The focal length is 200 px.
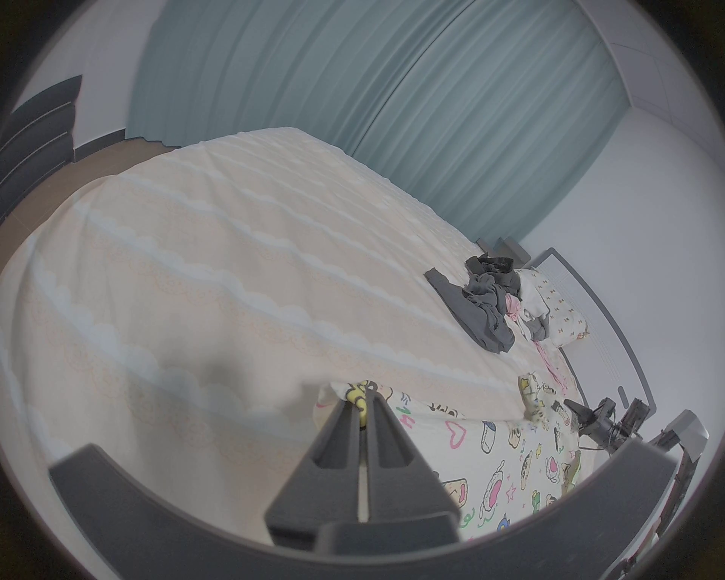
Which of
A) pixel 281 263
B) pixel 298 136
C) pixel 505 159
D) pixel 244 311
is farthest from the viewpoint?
pixel 505 159

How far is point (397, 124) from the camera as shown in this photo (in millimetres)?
902

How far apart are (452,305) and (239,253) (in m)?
0.30

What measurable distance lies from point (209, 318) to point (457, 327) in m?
0.31

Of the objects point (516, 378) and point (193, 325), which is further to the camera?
point (516, 378)

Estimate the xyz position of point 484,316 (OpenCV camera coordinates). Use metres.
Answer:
(0.203, 0.043, 0.290)

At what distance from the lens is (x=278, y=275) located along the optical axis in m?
0.16

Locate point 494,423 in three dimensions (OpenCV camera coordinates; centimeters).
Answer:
(13.8, 13.8, 15.3)

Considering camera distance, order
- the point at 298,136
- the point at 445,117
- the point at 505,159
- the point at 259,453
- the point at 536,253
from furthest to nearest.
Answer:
the point at 536,253 → the point at 505,159 → the point at 445,117 → the point at 298,136 → the point at 259,453

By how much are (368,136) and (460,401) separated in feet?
4.12

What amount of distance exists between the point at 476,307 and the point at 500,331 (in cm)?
6.0

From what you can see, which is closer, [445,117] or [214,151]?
[214,151]

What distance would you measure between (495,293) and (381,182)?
62.6 centimetres

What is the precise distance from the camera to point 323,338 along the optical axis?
148 millimetres

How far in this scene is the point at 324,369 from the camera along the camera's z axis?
13.1cm

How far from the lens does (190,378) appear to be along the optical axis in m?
0.08

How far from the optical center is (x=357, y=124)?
2.942 ft

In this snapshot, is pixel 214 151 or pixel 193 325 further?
pixel 214 151

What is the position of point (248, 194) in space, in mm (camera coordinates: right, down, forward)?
(-145, -122, 215)

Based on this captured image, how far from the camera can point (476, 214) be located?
53.66 inches

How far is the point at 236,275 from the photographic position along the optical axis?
139 millimetres

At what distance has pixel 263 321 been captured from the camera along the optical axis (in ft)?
0.42

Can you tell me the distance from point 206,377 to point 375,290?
0.18m
